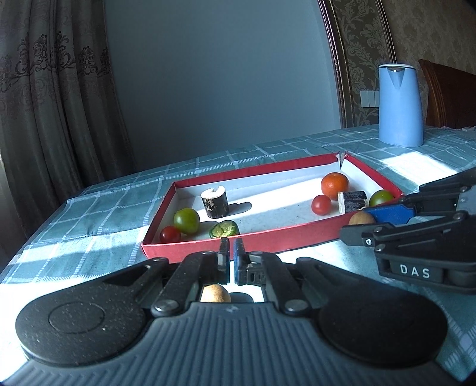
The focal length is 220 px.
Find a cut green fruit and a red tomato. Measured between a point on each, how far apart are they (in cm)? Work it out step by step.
Cut green fruit: at (227, 228), depth ~ 23.6 cm
Red tomato: at (321, 205), depth ~ 26.5 cm
Gap across the image ~ 12.0 cm
Depth gap = 26.5 - 23.6 = 2.9 cm
Distance = sqrt(gap across the image**2 + depth gap**2) = sqrt(12.0**2 + 2.9**2) = 12.3 cm
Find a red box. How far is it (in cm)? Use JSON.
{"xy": [288, 181], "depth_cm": 37.8}
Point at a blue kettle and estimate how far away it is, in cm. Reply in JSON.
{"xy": [400, 117], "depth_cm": 44.4}
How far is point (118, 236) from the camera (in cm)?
30.8
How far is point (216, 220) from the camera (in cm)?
30.7
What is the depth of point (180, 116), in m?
1.18
